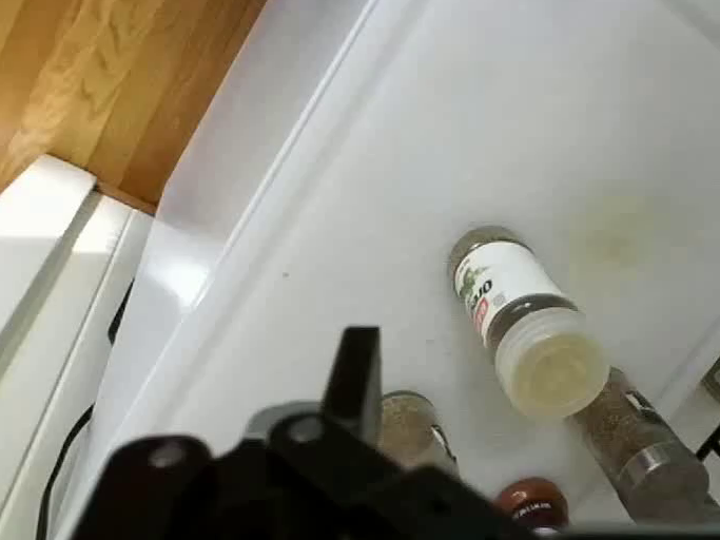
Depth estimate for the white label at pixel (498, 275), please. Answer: approx. 0.353m
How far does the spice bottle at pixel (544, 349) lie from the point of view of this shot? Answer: approx. 0.308m
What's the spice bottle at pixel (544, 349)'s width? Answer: approx. 0.041m
